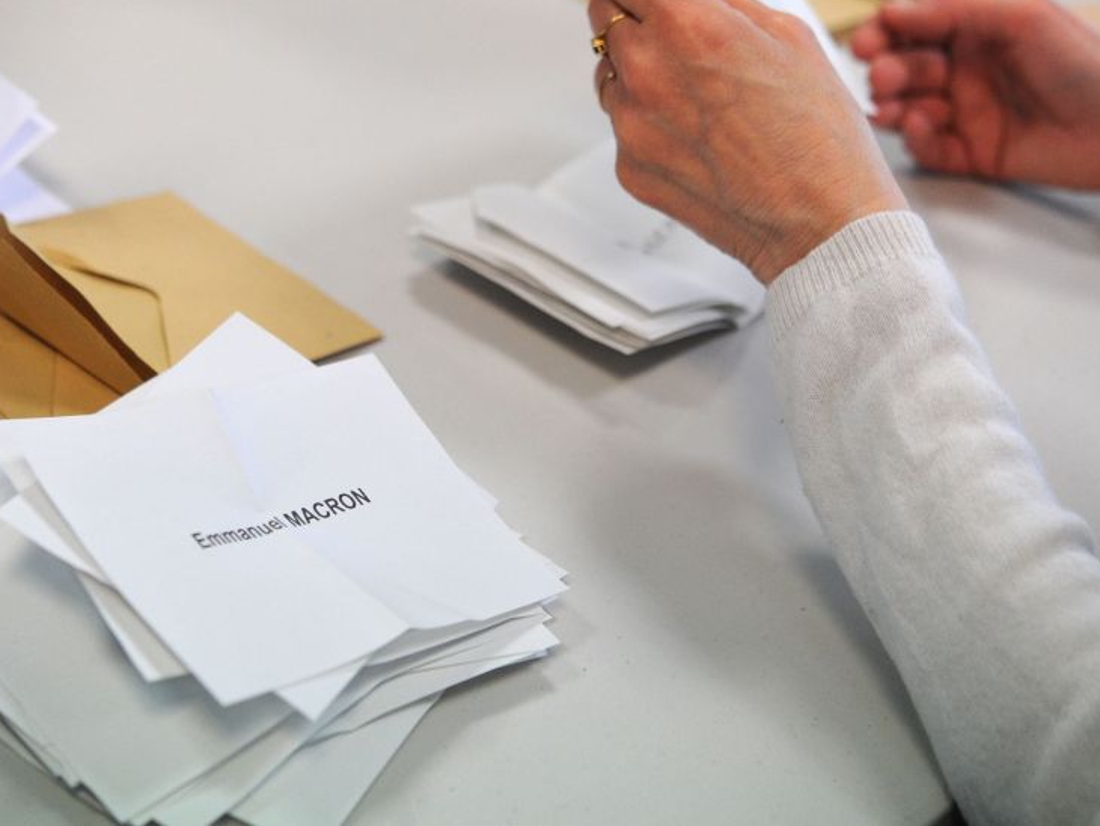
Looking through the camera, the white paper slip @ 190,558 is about 19 inches away.
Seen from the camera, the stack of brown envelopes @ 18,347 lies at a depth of 23 inches.
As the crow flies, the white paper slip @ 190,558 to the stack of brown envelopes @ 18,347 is 5 inches.
